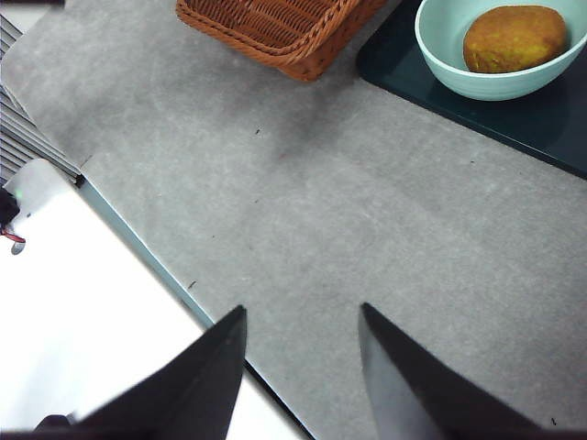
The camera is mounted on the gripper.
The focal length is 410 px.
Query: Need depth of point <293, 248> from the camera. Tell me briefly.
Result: The distance from the camera to point <293, 248> is 0.338 meters.
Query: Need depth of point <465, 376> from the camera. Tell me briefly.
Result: The distance from the camera to point <465, 376> is 0.262 meters.
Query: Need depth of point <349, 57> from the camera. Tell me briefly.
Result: The distance from the camera to point <349, 57> is 0.404 meters.
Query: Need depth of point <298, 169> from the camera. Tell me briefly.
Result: The distance from the camera to point <298, 169> is 0.370 meters.
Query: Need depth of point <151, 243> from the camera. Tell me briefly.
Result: The distance from the camera to point <151, 243> is 0.391 meters.
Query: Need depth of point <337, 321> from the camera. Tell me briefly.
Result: The distance from the camera to point <337, 321> is 0.303 meters.
